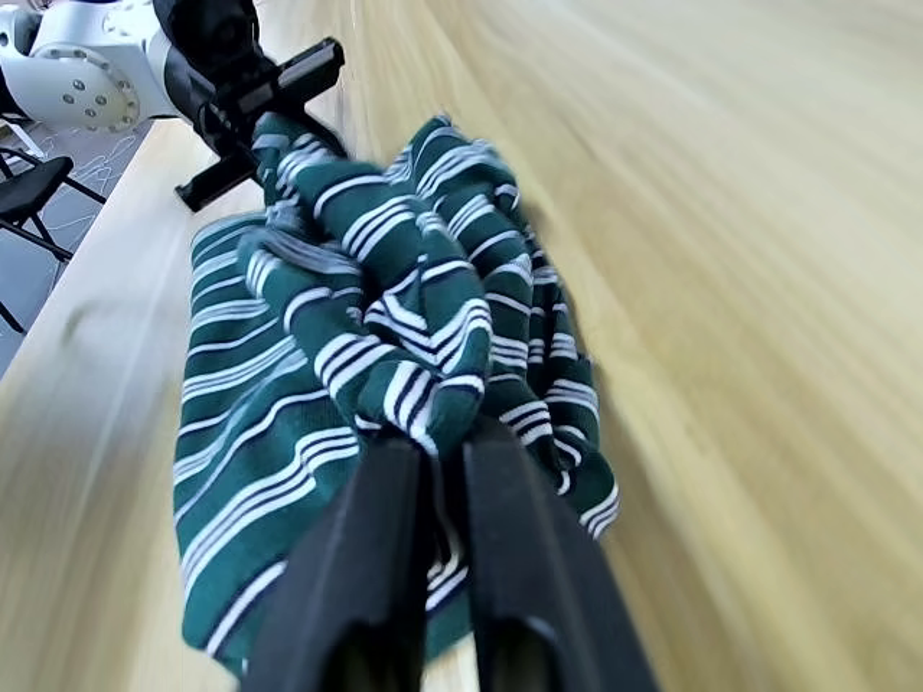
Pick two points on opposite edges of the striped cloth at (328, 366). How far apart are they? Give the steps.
True span ~ 15.1 cm
Opposite edges: (181, 424), (558, 277)
Span in pixels = sqrt((558 - 181)**2 + (424 - 277)**2) = 405 px
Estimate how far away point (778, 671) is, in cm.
10.0
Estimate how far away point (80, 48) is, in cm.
23.8
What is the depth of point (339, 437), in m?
0.116
